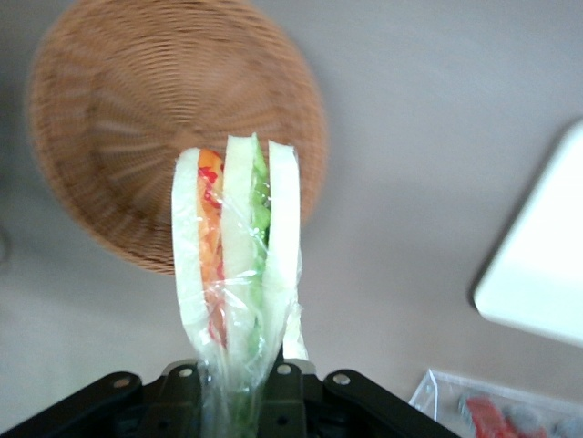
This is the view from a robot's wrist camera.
1. Depth check: is point (270, 312) in front of point (138, 276) from the camera's point of view?
Yep
2. tray visible?
Yep
3. closer one? the sandwich / point (515, 73)
Between the sandwich and point (515, 73), the one closer to the camera is the sandwich.
4. I want to know how far the basket at (128, 119) is from the camera. [cm]
From the viewpoint of this photo, the basket at (128, 119) is 37.9 cm away.
